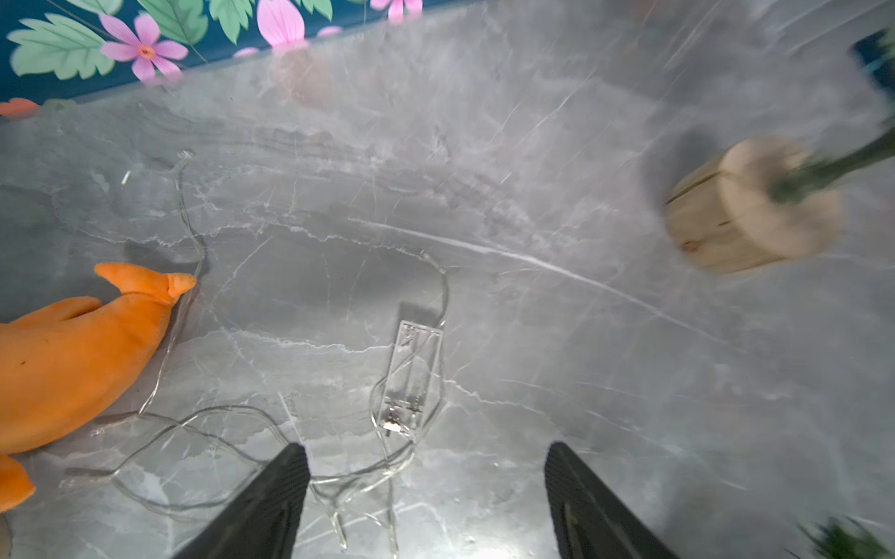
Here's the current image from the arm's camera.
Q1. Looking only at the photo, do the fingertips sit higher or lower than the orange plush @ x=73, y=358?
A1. lower

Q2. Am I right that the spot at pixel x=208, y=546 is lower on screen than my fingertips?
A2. yes

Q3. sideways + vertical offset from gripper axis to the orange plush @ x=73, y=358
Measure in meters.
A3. left by 0.223, down by 0.040

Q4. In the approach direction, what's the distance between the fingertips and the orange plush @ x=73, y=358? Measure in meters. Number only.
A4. 0.091

